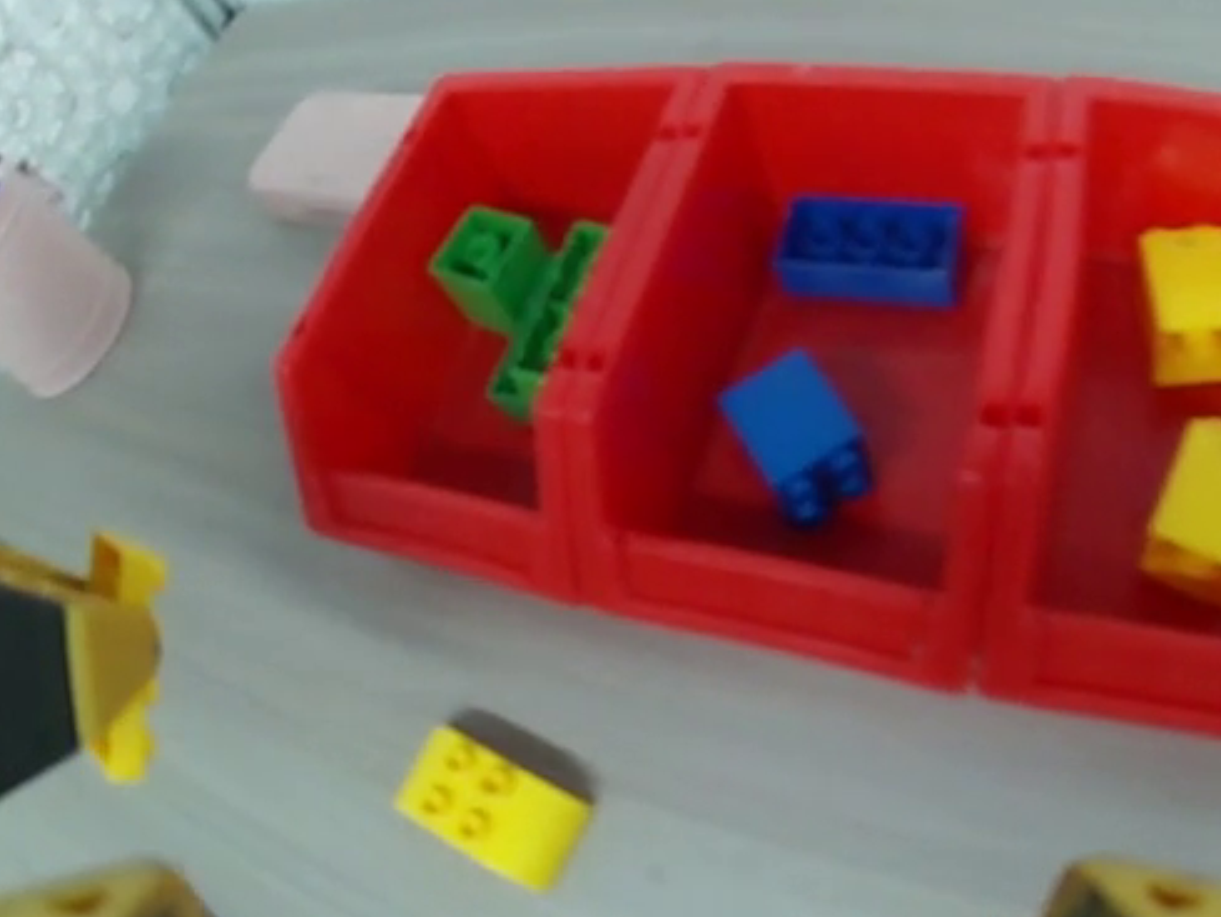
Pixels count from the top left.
To switch this shot from landscape to portrait, suppose you rotate it a quarter turn to the left, counterclockwise. Would the yellow lego at pixel [467, 793] then sit below or above the blue lego at pixel [791, 419]?
A) below B) above
A
If the photo were cut vertically halfway between the small green square plastic brick at pixel [487, 260] and the blue lego at pixel [791, 419], would the blue lego at pixel [791, 419] be on the left or right piece?
A) left B) right
B
